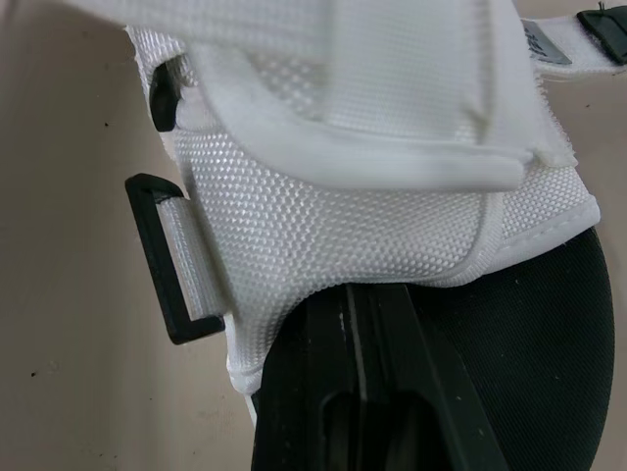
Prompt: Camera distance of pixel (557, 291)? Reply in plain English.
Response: It's 97 mm away.

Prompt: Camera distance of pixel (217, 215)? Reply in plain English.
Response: It's 71 mm away.

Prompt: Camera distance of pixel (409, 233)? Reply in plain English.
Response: It's 68 mm away.

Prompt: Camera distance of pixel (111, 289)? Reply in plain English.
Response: It's 112 mm away.

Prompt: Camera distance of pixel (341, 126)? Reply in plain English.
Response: It's 60 mm away.

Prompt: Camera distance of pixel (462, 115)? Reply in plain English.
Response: It's 65 mm away.

